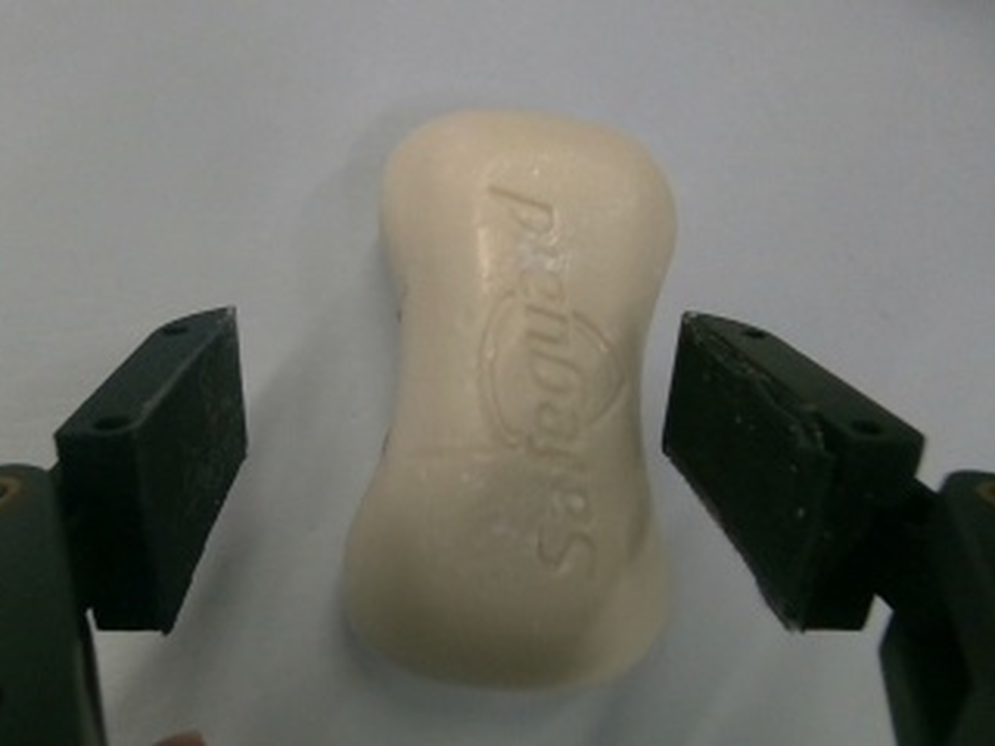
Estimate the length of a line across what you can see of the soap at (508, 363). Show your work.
Real span ≈ 8.8 cm
Opposite edges: (501, 685), (515, 113)
Span in the image = √((515 - 501)² + (685 - 113)²) = 572 px
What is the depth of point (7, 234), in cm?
12.5
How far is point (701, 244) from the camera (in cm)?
13.9
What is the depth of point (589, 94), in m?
0.141
